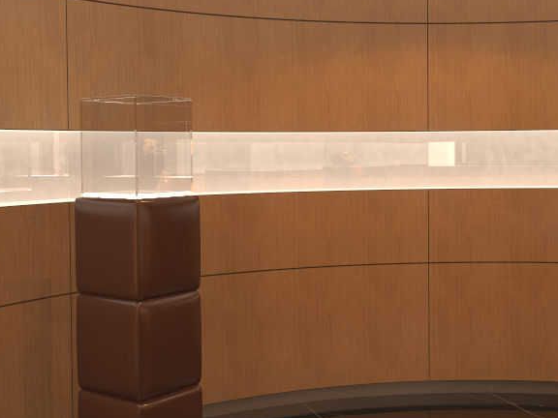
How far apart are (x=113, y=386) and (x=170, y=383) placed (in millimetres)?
274

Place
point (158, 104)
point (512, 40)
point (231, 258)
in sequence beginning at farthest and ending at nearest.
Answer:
point (512, 40)
point (231, 258)
point (158, 104)

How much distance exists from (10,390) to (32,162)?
121cm

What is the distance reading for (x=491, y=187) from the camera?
6030 millimetres

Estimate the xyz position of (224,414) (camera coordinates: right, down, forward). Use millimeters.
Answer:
(-360, 1347, 5679)

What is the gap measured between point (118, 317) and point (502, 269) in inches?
119

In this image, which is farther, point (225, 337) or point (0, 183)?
point (225, 337)

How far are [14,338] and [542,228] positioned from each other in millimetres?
3589

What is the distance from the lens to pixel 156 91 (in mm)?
5199

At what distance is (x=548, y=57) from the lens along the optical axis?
5931 millimetres

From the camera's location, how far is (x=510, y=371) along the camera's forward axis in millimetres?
6104

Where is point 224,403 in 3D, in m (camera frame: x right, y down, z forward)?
(-0.36, 1.27, 5.68)

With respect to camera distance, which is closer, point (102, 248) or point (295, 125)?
point (102, 248)

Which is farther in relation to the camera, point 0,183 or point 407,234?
point 407,234

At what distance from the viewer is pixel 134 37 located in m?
5.08

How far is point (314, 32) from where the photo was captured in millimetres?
5752

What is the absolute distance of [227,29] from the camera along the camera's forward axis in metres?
5.47

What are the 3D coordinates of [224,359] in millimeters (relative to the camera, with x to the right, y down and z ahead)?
(-356, 973, 5596)

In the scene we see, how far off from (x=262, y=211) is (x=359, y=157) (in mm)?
800

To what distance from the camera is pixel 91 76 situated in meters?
4.87

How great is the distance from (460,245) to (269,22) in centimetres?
203

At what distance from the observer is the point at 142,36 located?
5116mm

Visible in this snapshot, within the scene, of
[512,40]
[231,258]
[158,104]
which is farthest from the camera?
[512,40]
